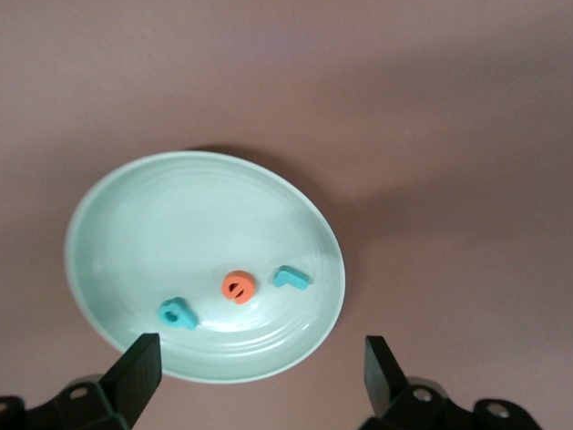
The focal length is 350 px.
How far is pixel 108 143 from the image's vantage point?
237 mm

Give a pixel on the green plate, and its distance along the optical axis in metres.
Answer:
(206,178), 0.238 metres

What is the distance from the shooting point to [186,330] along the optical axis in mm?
297

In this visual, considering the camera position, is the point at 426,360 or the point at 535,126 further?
the point at 426,360

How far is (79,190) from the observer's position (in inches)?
9.93

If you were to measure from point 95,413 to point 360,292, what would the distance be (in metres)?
0.216

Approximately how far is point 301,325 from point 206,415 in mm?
163

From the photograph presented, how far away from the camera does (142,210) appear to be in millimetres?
251

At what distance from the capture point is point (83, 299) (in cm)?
26.1

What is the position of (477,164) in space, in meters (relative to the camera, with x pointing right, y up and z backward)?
(0.128, 0.034, -0.234)

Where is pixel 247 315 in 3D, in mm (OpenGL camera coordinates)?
(-32, -83, -290)

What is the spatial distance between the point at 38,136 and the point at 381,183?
0.234 m

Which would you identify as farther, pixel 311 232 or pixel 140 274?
pixel 140 274

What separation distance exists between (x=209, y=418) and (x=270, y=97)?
1.040 ft

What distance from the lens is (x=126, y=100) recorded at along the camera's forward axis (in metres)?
0.224

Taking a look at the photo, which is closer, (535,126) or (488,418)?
(488,418)

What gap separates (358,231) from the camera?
0.259 meters

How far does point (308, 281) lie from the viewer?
0.269m
